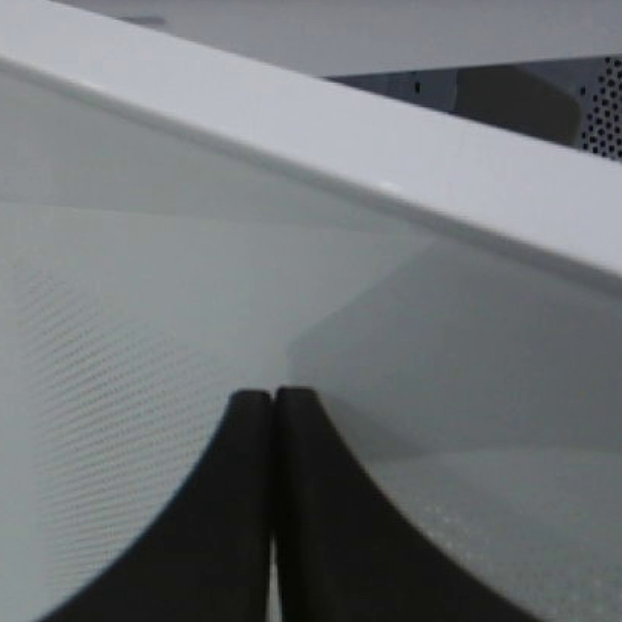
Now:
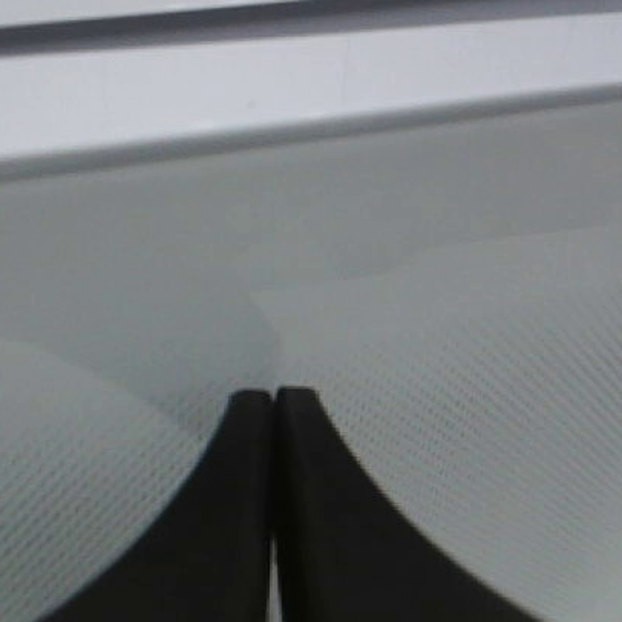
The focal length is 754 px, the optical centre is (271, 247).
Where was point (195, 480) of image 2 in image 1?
on the gripper
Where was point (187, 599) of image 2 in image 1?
on the gripper
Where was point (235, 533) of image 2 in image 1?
on the gripper
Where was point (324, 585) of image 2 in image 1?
on the gripper
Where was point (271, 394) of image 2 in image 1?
on the gripper
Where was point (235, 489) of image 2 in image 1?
on the gripper
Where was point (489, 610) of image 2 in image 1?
on the gripper
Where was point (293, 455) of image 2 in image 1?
on the gripper
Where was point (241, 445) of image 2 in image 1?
on the gripper
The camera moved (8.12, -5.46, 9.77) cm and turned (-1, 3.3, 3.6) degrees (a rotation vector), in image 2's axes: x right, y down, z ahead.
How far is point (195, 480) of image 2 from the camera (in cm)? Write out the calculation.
Match in image 1: it moves with the camera, so can't triangulate
Depth by eye ≈ 8.9 cm
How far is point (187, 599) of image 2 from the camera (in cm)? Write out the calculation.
Match in image 1: it moves with the camera, so can't triangulate
Depth by eye ≈ 6.5 cm
